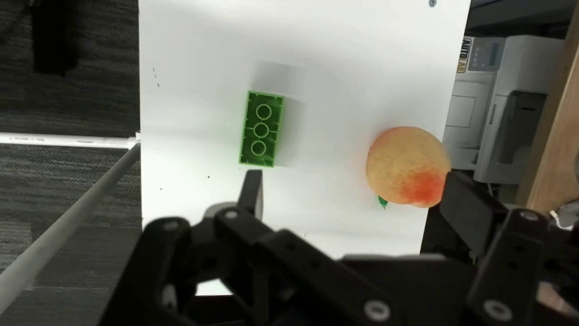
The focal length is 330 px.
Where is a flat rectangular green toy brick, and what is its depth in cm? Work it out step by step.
Location: (261, 129)
Opposite edges: (243, 126), (278, 131)
Apparent size = √((278 - 243)² + (131 - 126)²) = 35 px
Actual size ≈ 3.2 cm
Distance = focal length · actual size / apparent size = 330 · 3.2 / 35 = 30.2 cm
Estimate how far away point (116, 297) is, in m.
0.08
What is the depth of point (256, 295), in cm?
9.8
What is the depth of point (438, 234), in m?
1.35
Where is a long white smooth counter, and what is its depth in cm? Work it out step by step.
Location: (195, 113)
Opposite edges: (140, 128), (443, 128)
Apparent size = 443 - 140 = 303 px
Actual size ≈ 29.6 cm
Distance = focal length · actual size / apparent size = 330 · 29.6 / 303 = 32.2 cm
